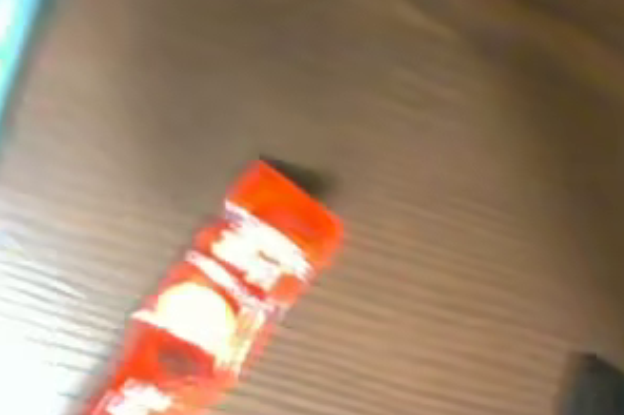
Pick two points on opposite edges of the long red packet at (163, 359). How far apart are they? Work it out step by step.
Physical size ~ 3.7 cm
Edge pixels: (127, 331), (215, 400)
Apparent size = sqrt((215 - 127)**2 + (400 - 331)**2) = 112 px
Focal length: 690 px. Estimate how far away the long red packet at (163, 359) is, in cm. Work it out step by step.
Distance = focal length * physical size / apparent size = 690 * 3.7 / 112 = 22.8 cm
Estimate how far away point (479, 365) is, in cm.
24.4
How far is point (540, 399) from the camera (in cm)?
25.0
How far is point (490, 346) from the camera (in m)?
0.244
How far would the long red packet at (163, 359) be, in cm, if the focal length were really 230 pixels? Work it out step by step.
Distance = focal length * physical size / apparent size = 230 * 3.7 / 112 = 7.6 cm
